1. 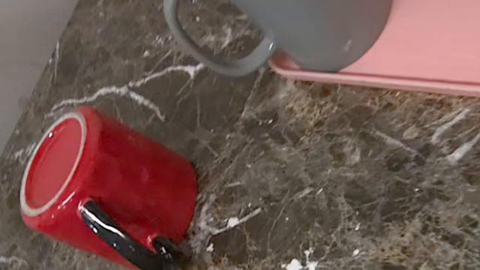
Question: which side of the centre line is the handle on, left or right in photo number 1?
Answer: left

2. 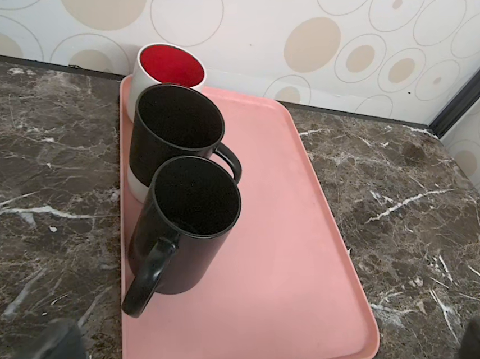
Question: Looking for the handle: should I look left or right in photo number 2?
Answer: left

